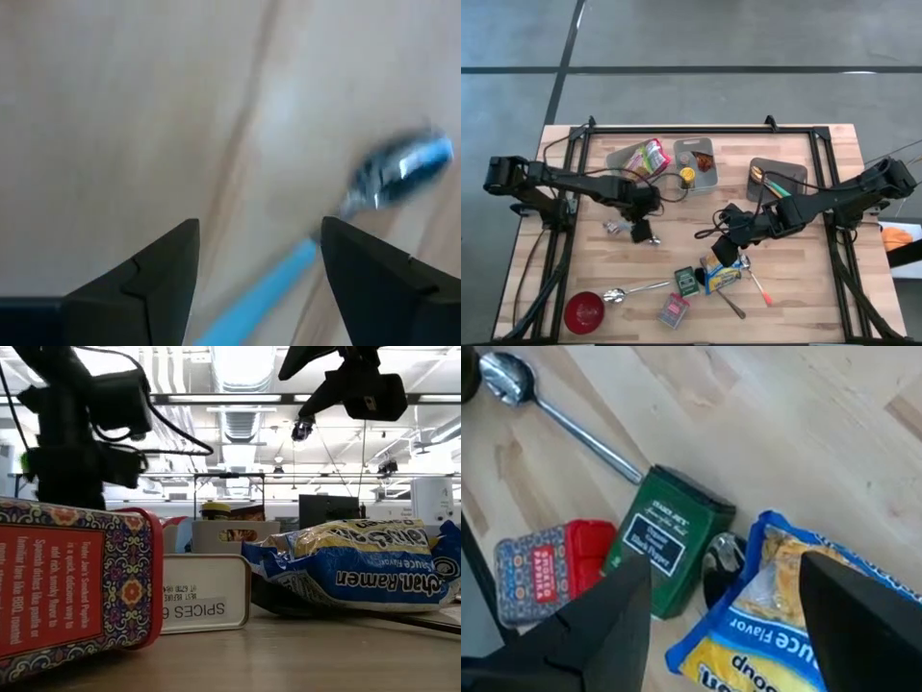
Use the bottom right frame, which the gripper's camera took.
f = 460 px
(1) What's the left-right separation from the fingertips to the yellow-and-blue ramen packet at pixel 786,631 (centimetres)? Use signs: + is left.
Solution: -3.4
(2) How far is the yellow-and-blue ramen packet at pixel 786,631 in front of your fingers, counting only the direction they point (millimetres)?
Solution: 87
